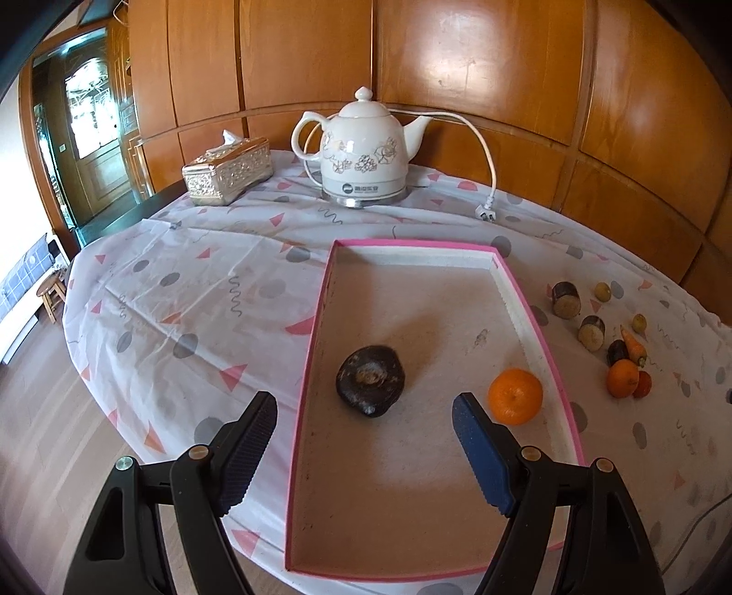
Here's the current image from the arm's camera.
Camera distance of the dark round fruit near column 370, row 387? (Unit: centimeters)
18
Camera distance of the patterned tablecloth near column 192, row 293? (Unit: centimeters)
29
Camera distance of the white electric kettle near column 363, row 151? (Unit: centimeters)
36
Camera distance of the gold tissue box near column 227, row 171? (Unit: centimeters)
43
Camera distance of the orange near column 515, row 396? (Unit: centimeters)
16
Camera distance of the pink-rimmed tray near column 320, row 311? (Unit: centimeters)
23
